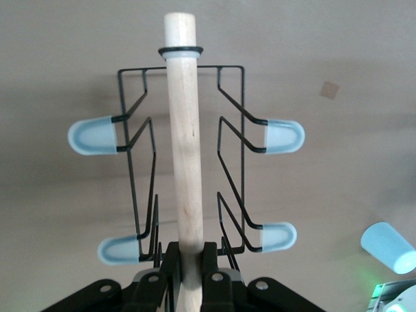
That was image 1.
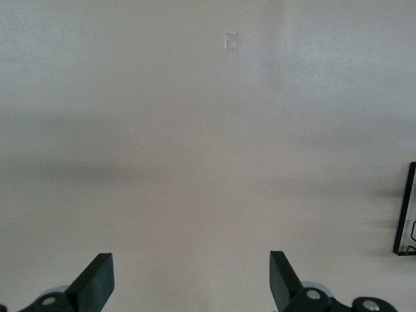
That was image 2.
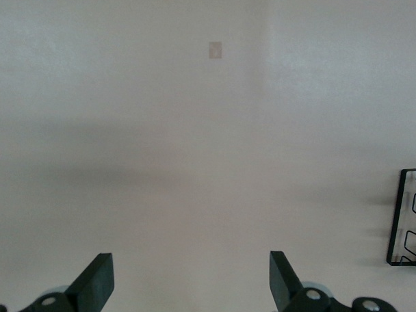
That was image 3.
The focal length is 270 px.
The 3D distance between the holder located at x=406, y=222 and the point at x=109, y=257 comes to 0.65 meters.
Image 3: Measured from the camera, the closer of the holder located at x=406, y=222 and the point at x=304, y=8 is the point at x=304, y=8.
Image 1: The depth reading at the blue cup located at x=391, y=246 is 0.53 meters.
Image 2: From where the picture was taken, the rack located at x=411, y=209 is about 0.58 meters away.
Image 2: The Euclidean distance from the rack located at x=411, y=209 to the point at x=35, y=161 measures 0.79 meters.
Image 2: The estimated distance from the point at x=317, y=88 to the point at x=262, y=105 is 0.11 meters.
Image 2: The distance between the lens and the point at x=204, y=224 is 0.56 meters.
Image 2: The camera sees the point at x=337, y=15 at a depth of 0.47 meters.
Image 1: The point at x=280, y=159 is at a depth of 0.45 meters.
